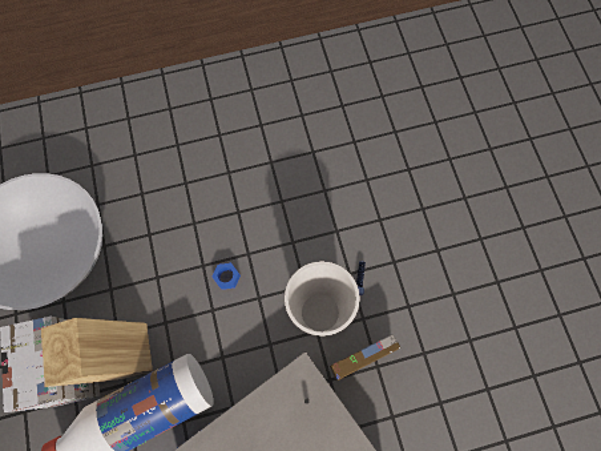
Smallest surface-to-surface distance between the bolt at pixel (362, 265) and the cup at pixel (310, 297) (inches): 0.7 inches
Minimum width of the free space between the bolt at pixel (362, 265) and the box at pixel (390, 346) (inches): 2.0 inches
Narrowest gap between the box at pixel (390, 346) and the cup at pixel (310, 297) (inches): 1.1 inches
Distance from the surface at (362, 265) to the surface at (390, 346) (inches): 3.9 inches
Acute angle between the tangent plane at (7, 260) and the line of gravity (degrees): 53 deg
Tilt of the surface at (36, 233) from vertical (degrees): 88 deg
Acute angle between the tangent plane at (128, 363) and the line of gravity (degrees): 17 deg
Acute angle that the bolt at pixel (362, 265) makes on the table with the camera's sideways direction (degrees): 81 deg
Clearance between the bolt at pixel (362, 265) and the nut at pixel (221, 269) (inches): 5.0 inches
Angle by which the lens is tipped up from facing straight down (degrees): 19 deg
